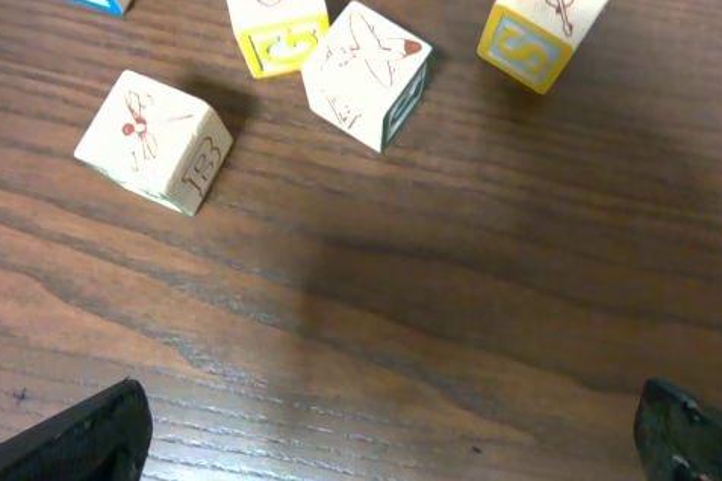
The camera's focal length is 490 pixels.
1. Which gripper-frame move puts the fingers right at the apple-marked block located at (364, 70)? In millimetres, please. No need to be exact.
left: 7 mm / up: 57 mm / forward: 85 mm
